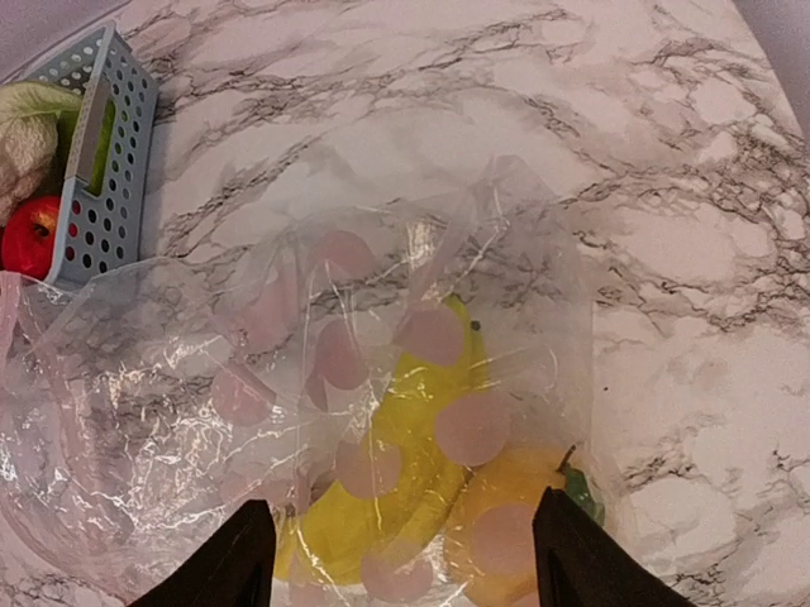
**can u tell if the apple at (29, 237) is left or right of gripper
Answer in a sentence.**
The side of the gripper that the apple at (29, 237) is on is the left.

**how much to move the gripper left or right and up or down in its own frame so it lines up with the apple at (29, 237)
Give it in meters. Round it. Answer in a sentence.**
The sideways and vertical offset from the gripper's axis to the apple at (29, 237) is 0.24 meters left and 0.03 meters up.

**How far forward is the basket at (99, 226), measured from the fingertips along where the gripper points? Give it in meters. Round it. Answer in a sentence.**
The along-axis distance from the fingertips to the basket at (99, 226) works out to 0.17 meters.

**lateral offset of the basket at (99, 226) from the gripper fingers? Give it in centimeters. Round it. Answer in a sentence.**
The horizontal offset in the image from the tool tip to the basket at (99, 226) is 19 centimeters left.

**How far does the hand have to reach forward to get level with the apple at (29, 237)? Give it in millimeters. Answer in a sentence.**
The apple at (29, 237) lies ahead of the gripper tips, along the gripper axis, by 149 millimeters.

